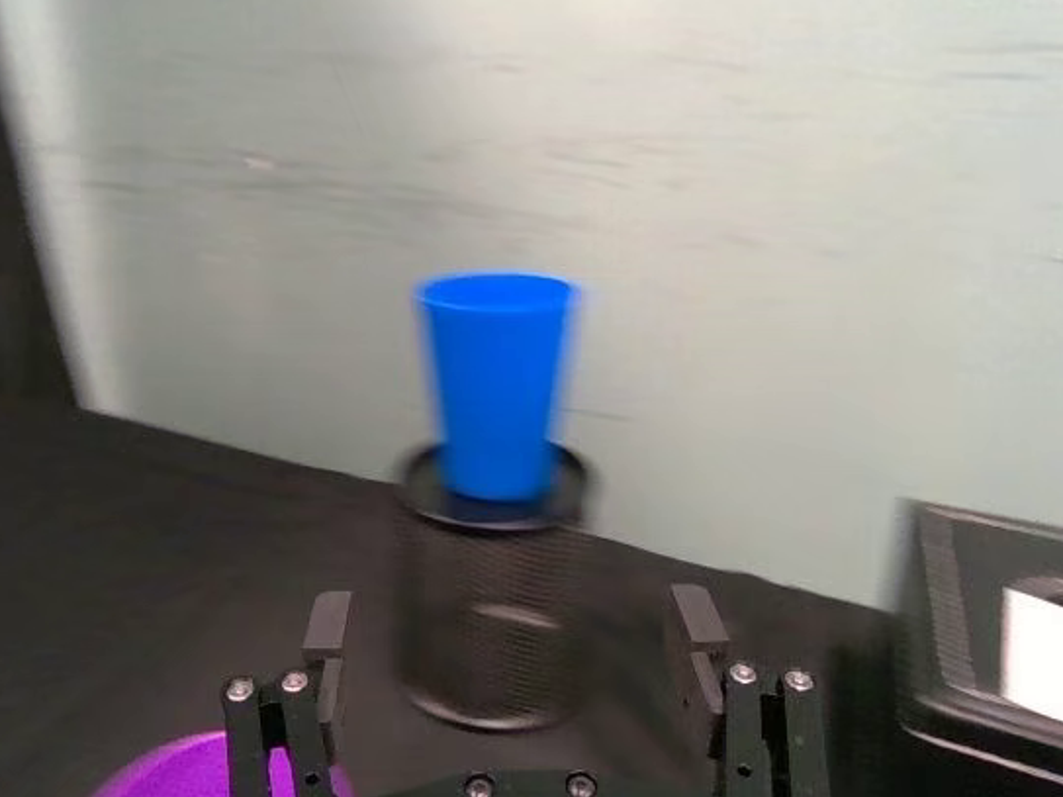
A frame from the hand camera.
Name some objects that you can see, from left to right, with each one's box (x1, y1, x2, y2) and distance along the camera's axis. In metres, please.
- black mesh cup: [395, 446, 589, 730], 0.304 m
- blue plastic cup: [417, 272, 578, 501], 0.282 m

